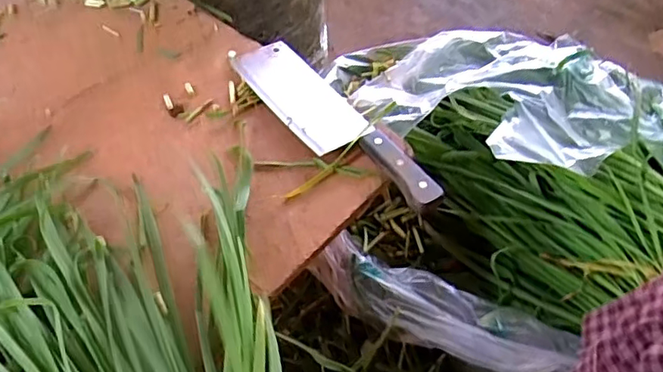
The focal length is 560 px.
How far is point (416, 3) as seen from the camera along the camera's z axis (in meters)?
1.278

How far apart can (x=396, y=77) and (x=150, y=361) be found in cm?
47.5

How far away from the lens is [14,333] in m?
0.423

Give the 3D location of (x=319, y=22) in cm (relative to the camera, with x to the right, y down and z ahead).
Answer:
(-2.0, -27.5, 94.3)

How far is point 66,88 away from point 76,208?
167 millimetres

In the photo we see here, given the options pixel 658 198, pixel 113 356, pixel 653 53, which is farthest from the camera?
pixel 653 53

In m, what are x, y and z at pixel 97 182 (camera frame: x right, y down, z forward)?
(-0.219, -0.003, 0.525)

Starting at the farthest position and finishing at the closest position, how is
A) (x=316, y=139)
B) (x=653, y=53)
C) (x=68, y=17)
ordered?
(x=653, y=53) → (x=68, y=17) → (x=316, y=139)

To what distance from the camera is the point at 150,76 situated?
60.6 centimetres

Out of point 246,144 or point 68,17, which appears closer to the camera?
point 246,144

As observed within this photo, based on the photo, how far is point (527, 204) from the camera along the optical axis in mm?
635

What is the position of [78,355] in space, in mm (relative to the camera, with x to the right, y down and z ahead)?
(-189, 127, 418)

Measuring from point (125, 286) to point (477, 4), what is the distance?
1086 millimetres

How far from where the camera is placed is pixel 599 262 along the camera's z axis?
0.593m

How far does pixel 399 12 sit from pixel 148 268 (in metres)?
0.960

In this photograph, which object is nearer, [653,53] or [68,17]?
[68,17]

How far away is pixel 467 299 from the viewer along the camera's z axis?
592 millimetres

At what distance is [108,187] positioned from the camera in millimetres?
522

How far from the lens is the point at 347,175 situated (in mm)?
530

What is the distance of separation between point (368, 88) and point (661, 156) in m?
0.351

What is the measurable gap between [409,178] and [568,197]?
0.222m

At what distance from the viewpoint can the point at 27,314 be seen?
43.2 cm

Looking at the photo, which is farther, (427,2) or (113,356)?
(427,2)
